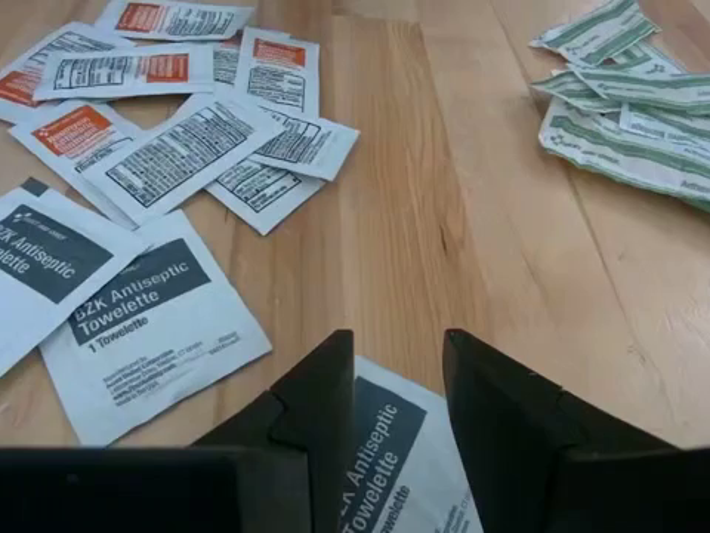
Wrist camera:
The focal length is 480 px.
Can you estimate how far the antiseptic towelette packet located at (391, 443) is from the spot at (284, 135)?
=> A string stretched from the spot at (284, 135) to the antiseptic towelette packet located at (391, 443) would measure 11.2 cm.
Can you estimate how far the spot at (8, 282) is from the spot at (451, 437)?
=> A string stretched from the spot at (451, 437) to the spot at (8, 282) would measure 12.4 cm.
Can you estimate how far the spot at (599, 82) is from the spot at (179, 375)?
=> A string stretched from the spot at (179, 375) to the spot at (599, 82) would measure 20.3 cm.
